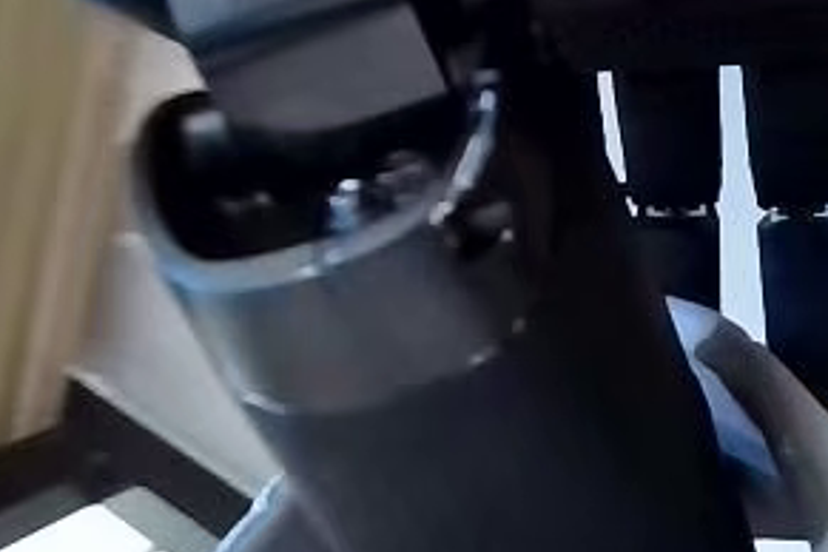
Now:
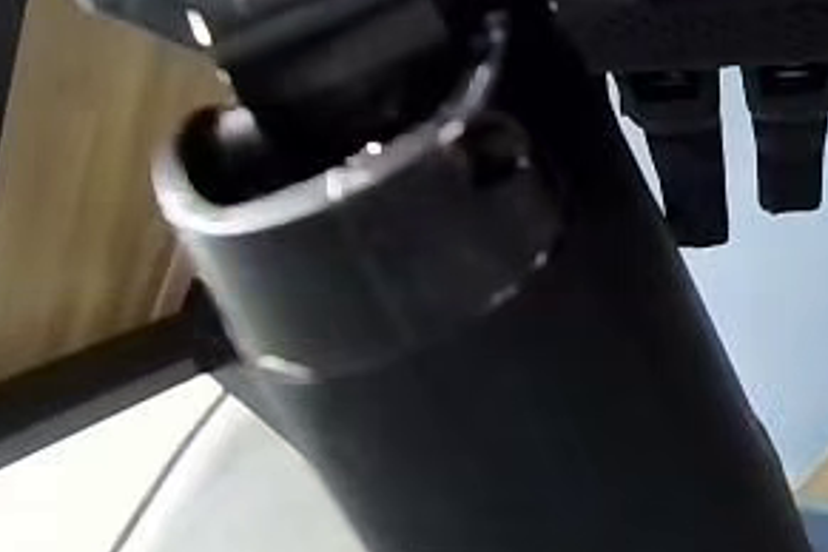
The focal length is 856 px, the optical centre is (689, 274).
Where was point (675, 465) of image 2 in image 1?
on the gripper
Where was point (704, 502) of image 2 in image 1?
on the gripper
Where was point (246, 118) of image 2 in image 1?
on the gripper
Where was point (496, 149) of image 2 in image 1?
on the gripper
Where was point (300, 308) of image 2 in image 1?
on the gripper
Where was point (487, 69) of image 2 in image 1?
on the gripper
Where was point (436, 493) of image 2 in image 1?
on the gripper
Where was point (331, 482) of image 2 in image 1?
on the gripper
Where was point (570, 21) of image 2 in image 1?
on the gripper
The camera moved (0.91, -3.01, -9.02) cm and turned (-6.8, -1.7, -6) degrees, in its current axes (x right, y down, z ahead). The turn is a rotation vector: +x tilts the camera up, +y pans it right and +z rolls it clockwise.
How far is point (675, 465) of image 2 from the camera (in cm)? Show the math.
In image 1: it moves with the camera, so can't triangulate
Estimated depth ≈ 6.5 cm
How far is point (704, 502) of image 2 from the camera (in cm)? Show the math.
In image 1: it moves with the camera, so can't triangulate
Estimated depth ≈ 6.7 cm
